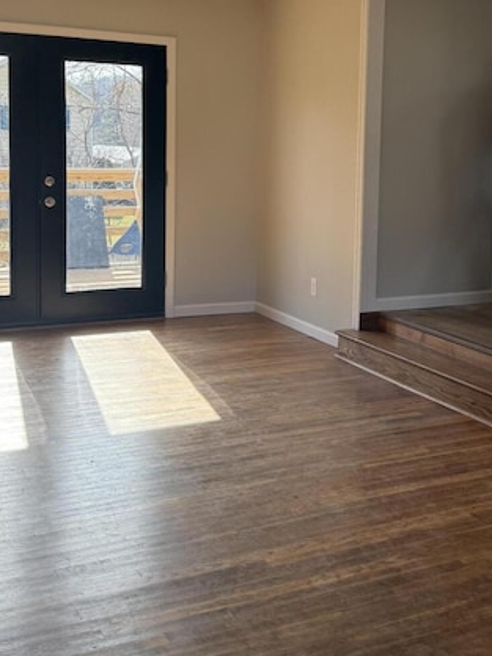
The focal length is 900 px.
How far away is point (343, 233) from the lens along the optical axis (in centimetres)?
614

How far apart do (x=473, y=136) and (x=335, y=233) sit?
121 centimetres

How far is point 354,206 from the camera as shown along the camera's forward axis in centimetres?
595

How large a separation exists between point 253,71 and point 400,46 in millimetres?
1714

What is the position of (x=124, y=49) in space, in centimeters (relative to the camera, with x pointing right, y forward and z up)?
(-91, 672, 209)

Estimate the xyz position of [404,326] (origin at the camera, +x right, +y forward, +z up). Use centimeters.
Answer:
(101, 572, 1)

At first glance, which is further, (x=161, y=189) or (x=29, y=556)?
(x=161, y=189)

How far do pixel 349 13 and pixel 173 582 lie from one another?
4.11m

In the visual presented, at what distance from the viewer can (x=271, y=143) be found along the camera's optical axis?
279 inches

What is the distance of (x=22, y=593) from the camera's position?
10.0 feet

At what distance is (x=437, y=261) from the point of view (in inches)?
246

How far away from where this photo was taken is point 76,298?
22.9ft

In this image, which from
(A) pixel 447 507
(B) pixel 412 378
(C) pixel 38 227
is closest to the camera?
(A) pixel 447 507

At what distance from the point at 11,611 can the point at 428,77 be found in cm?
434

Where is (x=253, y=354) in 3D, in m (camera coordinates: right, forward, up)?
(0.06, 6.15, -0.17)

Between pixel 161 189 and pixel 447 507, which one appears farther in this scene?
pixel 161 189

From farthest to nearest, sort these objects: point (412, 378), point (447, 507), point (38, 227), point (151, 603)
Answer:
point (38, 227)
point (412, 378)
point (447, 507)
point (151, 603)

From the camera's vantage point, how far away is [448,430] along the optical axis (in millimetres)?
4604

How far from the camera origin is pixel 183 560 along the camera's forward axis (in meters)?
3.25

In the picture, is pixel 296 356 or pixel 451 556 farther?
pixel 296 356

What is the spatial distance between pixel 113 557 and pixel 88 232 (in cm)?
401

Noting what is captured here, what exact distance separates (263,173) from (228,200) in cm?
35

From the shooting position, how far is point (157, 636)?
2.79 meters
